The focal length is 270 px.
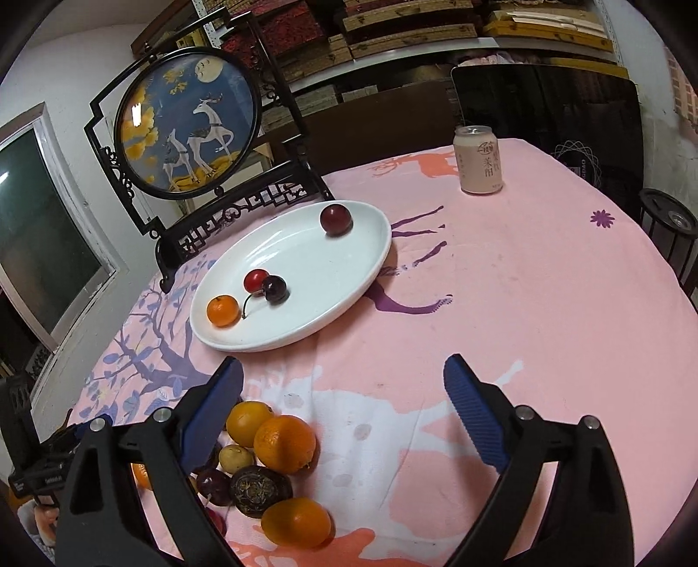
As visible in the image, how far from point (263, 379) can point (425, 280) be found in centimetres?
17.5

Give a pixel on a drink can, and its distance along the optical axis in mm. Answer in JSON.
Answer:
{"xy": [478, 159], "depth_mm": 293}

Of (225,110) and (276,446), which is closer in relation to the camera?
(276,446)

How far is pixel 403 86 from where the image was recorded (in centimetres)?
84.7

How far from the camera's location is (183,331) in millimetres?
319

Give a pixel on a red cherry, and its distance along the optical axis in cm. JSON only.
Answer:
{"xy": [255, 280], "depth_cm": 29.6}

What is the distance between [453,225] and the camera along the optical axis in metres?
0.294

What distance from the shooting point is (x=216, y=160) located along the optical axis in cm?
42.9

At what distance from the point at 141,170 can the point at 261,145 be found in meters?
0.839

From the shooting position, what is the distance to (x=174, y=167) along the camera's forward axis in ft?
1.331

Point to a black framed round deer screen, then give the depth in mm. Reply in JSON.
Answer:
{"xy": [187, 126], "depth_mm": 373}

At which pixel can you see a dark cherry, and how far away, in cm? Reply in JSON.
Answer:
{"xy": [275, 288], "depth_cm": 27.8}

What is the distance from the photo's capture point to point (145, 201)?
1.130 meters

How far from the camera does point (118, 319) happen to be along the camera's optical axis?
972mm

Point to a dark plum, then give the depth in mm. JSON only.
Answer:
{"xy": [336, 220], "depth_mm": 336}

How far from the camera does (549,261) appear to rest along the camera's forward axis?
0.653 ft

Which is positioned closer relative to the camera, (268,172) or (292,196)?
(268,172)

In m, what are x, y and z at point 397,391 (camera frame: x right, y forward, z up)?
(0.036, 0.175, -0.075)

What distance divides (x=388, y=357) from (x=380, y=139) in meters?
1.067

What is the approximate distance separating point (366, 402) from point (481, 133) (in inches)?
13.44

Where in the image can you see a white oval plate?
[349,279]

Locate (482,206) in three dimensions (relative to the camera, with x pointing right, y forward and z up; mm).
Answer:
(177, 304, 100)

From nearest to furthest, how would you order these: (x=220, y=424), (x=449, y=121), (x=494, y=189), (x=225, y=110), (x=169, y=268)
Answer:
1. (x=220, y=424)
2. (x=494, y=189)
3. (x=225, y=110)
4. (x=169, y=268)
5. (x=449, y=121)
